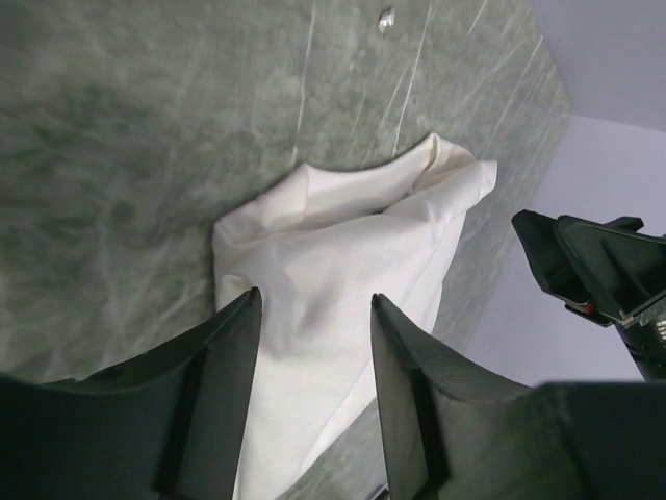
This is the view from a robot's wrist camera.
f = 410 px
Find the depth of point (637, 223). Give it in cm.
35.9 cm.
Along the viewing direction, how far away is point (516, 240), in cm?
74.8 cm.
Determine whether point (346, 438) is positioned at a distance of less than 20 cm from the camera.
No.
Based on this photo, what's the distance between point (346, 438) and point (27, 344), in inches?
15.0 in.
